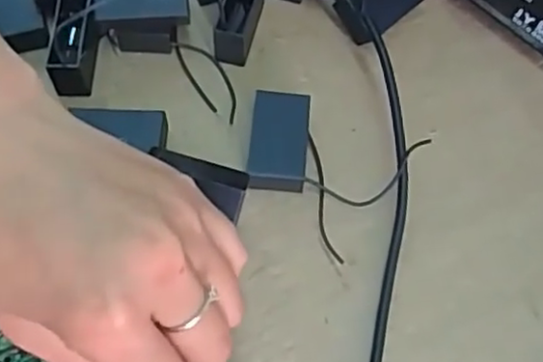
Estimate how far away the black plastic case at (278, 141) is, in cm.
32.6
